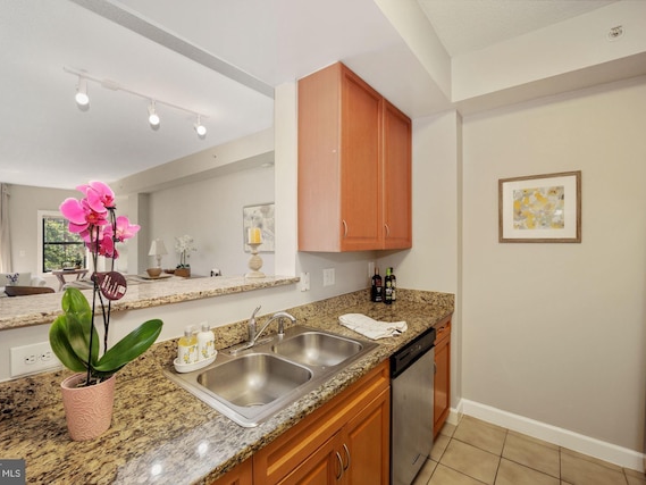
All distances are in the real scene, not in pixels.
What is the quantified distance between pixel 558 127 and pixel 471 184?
23.9 inches

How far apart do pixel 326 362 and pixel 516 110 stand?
2184 mm

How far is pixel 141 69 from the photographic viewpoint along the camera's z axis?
7.39 feet

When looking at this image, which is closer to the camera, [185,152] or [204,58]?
[204,58]

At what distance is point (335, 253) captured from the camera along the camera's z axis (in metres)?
2.17

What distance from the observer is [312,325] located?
1794 mm

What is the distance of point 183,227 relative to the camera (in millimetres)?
5401

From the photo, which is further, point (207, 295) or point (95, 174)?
point (95, 174)

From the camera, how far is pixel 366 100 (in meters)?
1.89

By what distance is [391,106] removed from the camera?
2169 millimetres

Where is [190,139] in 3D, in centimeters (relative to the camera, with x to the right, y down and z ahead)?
(-176, -136, 386)

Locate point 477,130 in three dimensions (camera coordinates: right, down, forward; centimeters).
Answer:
(118, -86, 236)

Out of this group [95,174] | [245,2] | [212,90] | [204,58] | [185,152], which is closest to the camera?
[245,2]

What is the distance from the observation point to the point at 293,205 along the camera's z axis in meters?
1.83

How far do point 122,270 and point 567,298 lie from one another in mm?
7589

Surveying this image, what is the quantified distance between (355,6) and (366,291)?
1.88m

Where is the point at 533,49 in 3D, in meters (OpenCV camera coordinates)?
(1.31, -1.21, 1.94)

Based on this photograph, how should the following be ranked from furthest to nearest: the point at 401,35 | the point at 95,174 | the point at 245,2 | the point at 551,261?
the point at 95,174 > the point at 551,261 > the point at 401,35 > the point at 245,2

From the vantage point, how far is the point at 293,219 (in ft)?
5.98

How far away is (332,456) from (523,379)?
5.90 ft

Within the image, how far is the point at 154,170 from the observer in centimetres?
524

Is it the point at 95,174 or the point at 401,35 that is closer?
the point at 401,35

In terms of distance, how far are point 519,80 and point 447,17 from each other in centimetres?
62
